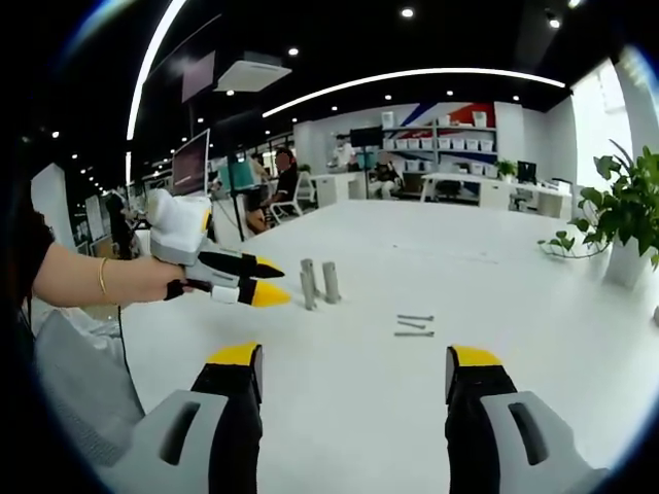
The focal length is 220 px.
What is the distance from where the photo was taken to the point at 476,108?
368.2 cm

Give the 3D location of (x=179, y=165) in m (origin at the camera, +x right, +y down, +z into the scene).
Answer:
(-0.687, -0.360, 0.671)

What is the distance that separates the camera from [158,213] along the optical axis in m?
0.147

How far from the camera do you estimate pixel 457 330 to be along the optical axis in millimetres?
247

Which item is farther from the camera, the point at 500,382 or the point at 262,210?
the point at 262,210

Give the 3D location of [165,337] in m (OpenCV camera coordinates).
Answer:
(-0.301, 0.146, 0.254)

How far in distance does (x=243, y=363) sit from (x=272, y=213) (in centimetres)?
231.3

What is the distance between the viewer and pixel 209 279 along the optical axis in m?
0.202

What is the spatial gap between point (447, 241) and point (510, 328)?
339 mm

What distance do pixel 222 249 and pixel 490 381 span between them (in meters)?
0.308

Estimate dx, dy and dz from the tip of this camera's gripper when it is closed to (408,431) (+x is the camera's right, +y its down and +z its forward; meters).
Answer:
(0.053, 0.099, 0.012)

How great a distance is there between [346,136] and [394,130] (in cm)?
128.9

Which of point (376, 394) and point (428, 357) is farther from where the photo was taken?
point (428, 357)

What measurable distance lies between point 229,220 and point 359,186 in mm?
2712

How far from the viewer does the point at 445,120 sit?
4.081m

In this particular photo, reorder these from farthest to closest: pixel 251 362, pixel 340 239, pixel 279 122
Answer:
pixel 279 122 > pixel 340 239 > pixel 251 362

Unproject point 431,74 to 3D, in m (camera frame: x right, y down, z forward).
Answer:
(1.891, -3.775, 3.234)

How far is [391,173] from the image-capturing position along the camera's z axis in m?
4.479

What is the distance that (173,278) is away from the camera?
0.188 m

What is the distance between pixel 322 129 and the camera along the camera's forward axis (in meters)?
5.496

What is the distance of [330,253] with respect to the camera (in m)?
0.520

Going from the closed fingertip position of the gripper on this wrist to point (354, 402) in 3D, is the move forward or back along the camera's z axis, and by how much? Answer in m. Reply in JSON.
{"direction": "forward", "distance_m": 0.050}

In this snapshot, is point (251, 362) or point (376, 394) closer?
point (251, 362)

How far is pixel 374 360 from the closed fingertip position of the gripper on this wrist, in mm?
123

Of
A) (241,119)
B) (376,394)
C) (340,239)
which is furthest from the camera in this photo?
(241,119)

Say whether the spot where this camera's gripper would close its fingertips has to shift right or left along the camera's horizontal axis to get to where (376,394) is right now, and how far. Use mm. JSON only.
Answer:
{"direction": "right", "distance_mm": 29}

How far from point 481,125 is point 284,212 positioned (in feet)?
15.501
